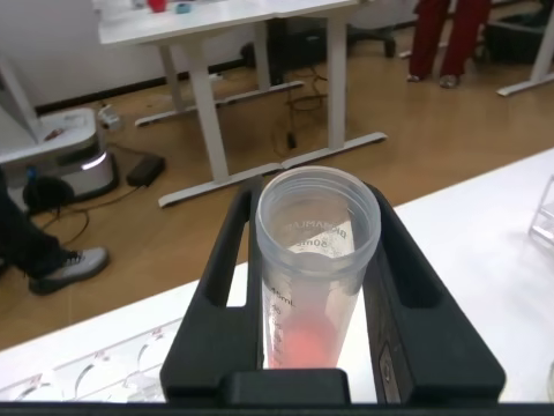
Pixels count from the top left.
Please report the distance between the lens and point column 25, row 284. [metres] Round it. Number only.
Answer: 1.35
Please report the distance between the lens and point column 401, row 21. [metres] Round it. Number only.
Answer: 3.51
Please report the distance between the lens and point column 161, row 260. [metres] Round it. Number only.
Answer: 1.39
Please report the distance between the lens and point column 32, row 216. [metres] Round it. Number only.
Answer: 1.68
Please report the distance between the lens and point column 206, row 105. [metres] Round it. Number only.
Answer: 1.48
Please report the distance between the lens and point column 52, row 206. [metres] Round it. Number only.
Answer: 1.69
